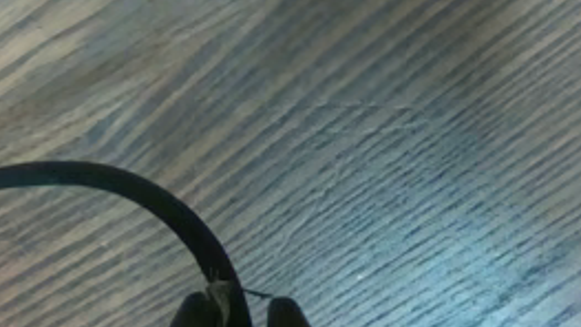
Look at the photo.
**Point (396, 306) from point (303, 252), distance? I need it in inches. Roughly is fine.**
1 in.

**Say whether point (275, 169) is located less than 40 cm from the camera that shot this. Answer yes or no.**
Yes.

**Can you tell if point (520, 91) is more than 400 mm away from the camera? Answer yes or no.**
No.

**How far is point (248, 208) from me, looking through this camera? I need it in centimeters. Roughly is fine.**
18 cm.

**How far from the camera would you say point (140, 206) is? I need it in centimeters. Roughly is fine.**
18 cm.

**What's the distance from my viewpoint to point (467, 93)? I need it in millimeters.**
167 mm.

